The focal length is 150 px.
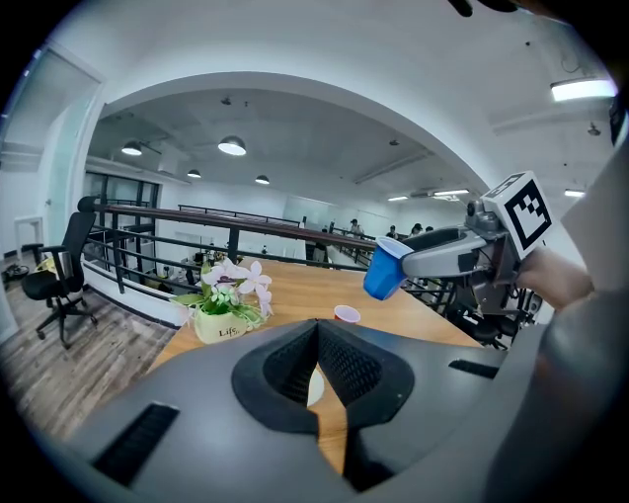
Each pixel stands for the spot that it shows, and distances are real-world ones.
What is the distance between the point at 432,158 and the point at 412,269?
4840mm

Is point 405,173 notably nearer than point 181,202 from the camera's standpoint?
Yes

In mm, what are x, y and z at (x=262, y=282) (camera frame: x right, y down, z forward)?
(-105, 62, 286)

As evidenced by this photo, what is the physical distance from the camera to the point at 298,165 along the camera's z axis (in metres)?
5.55

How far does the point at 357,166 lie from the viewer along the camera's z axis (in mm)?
5001

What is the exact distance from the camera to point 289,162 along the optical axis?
5.43m

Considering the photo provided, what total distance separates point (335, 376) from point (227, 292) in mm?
241

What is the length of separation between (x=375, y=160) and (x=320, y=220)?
346.7 centimetres

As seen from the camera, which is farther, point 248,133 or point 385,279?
point 248,133

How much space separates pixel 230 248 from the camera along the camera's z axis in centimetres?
98.6

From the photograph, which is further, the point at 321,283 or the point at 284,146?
the point at 284,146

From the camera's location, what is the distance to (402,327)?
1.557ft

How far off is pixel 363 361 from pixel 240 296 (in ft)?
0.95

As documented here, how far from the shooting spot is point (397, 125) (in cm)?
104.8

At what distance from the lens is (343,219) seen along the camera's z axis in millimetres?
6850

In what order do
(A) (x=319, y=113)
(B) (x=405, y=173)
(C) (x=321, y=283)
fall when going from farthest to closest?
(B) (x=405, y=173) > (A) (x=319, y=113) > (C) (x=321, y=283)

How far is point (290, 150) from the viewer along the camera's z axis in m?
4.66

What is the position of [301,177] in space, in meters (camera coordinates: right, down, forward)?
(-0.538, -3.107, 5.830)

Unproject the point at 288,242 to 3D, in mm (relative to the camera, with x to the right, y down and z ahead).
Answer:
(-1120, -389, 6418)

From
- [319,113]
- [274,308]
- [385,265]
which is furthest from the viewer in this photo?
[319,113]

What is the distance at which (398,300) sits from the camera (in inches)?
27.50

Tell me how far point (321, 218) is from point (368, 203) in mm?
2399

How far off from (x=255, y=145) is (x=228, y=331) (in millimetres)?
5939
